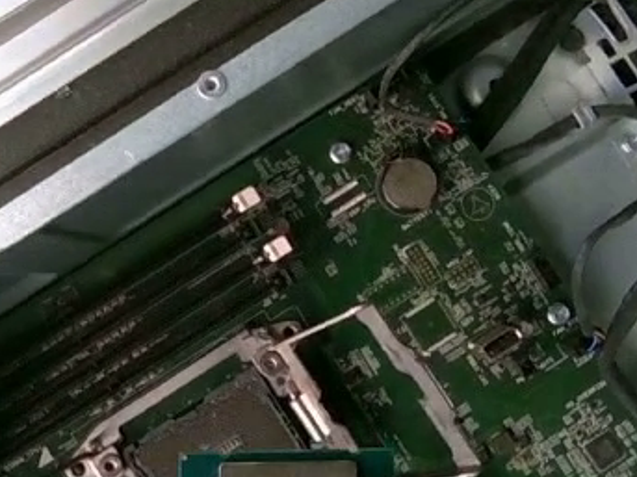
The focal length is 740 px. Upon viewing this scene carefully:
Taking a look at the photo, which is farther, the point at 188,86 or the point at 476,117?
the point at 476,117

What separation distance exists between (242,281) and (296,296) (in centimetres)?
2.1

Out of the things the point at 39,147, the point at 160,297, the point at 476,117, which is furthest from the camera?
the point at 476,117

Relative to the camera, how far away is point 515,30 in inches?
11.91

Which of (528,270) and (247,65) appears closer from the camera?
(247,65)

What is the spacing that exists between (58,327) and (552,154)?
0.204m

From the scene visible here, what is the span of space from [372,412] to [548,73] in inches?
6.01

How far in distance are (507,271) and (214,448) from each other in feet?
0.418

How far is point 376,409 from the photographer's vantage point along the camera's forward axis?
0.277m

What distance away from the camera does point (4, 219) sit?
4.83 inches

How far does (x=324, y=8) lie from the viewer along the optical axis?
129 mm

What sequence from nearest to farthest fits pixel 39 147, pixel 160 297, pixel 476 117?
pixel 39 147 < pixel 160 297 < pixel 476 117

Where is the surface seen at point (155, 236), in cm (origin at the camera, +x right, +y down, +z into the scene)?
(-6.1, -0.1, 26.9)

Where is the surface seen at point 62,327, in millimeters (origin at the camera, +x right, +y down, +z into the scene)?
(-95, 33, 265)

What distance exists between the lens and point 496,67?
0.301 m

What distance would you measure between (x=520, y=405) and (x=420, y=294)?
0.056 meters

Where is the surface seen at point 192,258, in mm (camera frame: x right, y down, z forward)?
(-47, 8, 270)

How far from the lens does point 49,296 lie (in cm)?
26.5

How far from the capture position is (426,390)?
275 mm

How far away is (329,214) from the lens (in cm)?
27.8

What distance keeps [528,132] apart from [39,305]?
0.664ft

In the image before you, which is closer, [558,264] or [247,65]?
[247,65]

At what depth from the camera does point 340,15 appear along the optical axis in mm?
130
